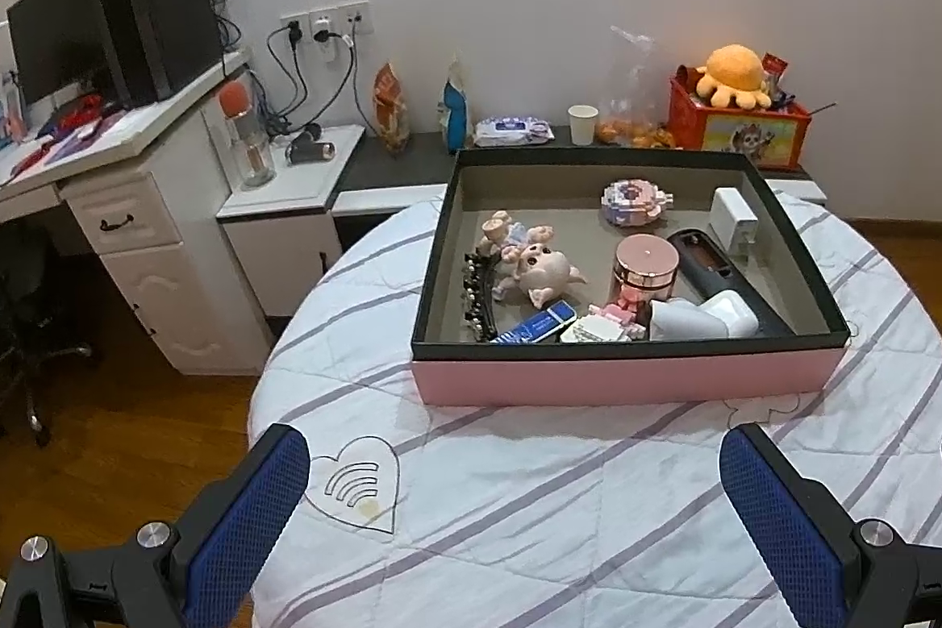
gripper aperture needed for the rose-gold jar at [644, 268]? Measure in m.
0.042 metres
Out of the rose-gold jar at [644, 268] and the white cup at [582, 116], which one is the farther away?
The white cup
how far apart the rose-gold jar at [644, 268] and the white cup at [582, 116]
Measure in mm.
937 millimetres
